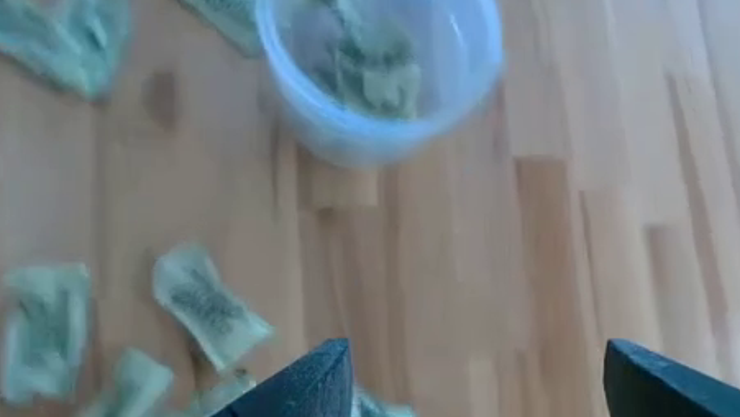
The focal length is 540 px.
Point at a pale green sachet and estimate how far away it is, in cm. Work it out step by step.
Pixel: (45, 324)
Edges: (45, 266), (45, 396)
Size in the image = 396 - 266 = 130 px
Physical size: about 5.7 cm
Distance = focal length * physical size / size in the image = 540 * 5.7 / 130 = 23.7 cm
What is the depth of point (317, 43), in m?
0.24
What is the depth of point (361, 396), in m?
0.28
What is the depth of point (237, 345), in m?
0.26
